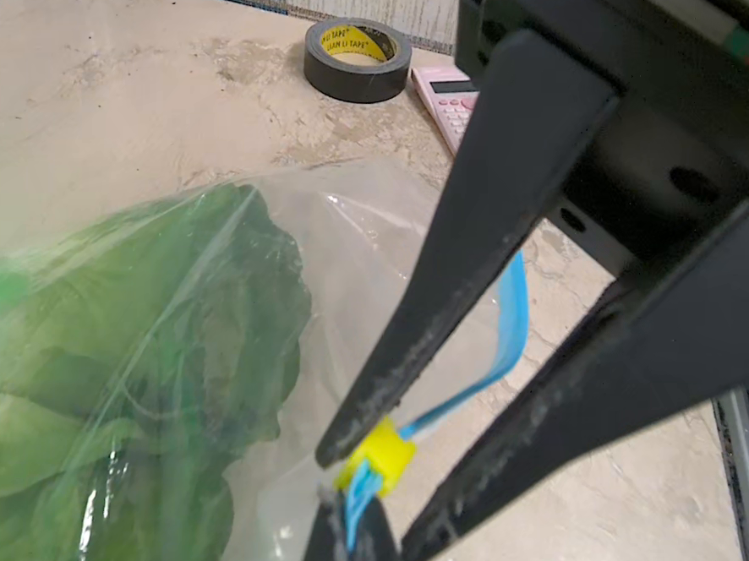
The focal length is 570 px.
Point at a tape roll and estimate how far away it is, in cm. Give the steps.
Pixel: (348, 39)
Edge pixels: (304, 56), (409, 65)
Span in the image = sqrt((409 - 304)**2 + (65 - 56)**2) = 105 px
Actual span ~ 9.9 cm
Depth = focal length * actual span / span in the image = 570 * 9.9 / 105 = 53.7 cm
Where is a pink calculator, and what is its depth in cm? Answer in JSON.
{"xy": [444, 89], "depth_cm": 55.5}
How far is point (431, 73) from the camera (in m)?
0.569
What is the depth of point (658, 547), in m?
0.284
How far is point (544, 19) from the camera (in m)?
0.096
